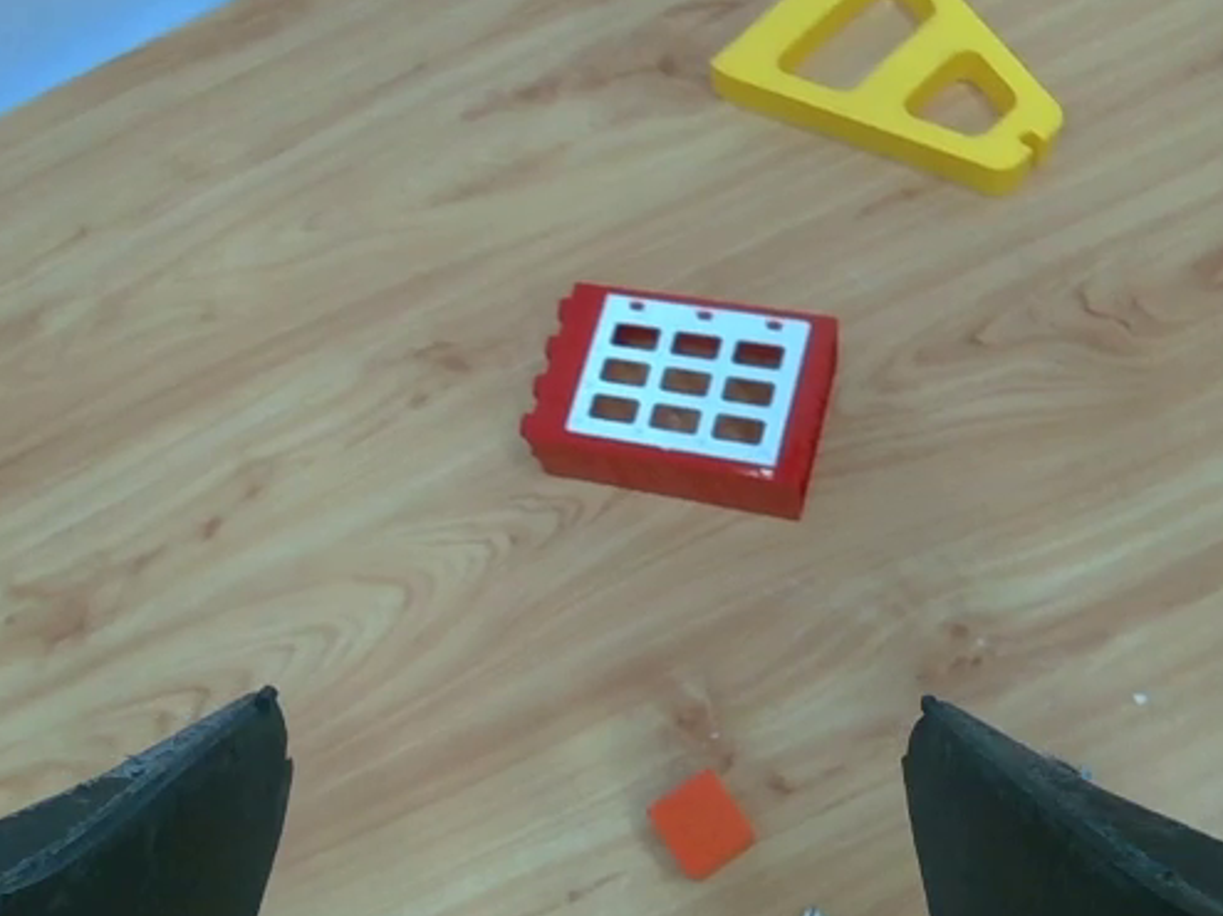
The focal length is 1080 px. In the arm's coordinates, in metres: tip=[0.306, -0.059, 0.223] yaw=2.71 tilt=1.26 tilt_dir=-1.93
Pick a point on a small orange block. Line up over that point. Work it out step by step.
Small orange block: pixel (699, 823)
Going straight down, the gripper lands at: (745, 873)
Offset right in the picture: about -0.011 m
Offset up in the picture: about 0.012 m
Picture right, in the arm's axes = (cos(yaw), sin(yaw)) = (cos(2.71), sin(2.71)) = (-0.908, 0.418)
Picture up, in the arm's axes = (-sin(yaw), cos(yaw)) = (-0.418, -0.908)
Move = offset right * picture right + offset up * picture up = -0.011 * (-0.908, 0.418) + 0.012 * (-0.418, -0.908) = (0.005, -0.015) m
Goal = tip + move = (0.306, -0.059) + (0.005, -0.015) = (0.311, -0.074) m
Length of the move = sqrt(0.005^2 + (-0.015)^2) = 0.016 m
Lined up before the move (within 0.02 m)? 0.016 < 0.02, so yes
